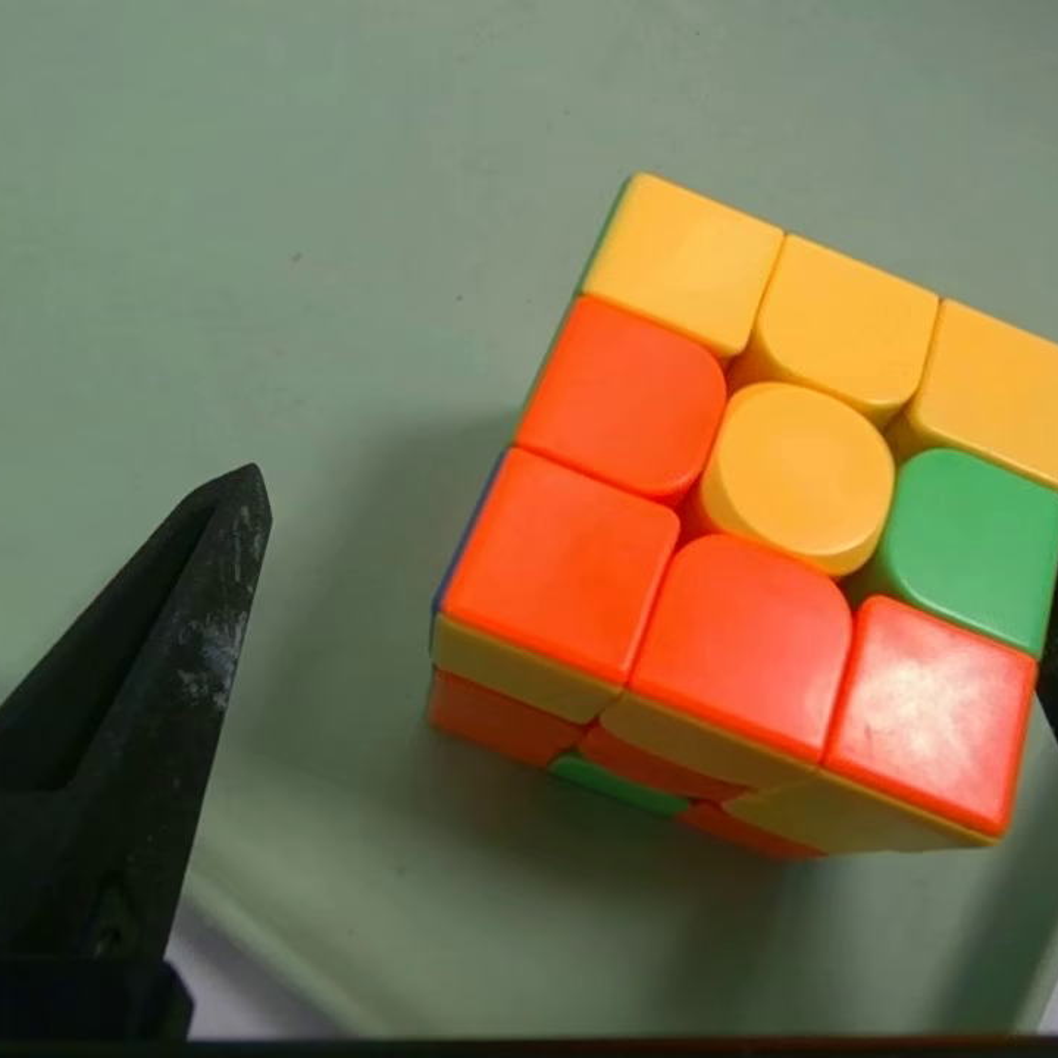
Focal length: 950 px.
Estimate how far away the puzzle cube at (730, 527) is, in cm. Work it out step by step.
Real size ≈ 5.4 cm
Edge pixels: (514, 438), (1038, 654)
Size in pixels = sqrt((1038 - 514)^2 + (654 - 438)^2) = 567 px
Distance = focal length * real size / size in pixels = 950 * 5.4 / 567 = 9.0 cm
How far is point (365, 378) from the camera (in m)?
0.151
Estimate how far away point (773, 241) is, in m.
0.101
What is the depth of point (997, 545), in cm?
9.2
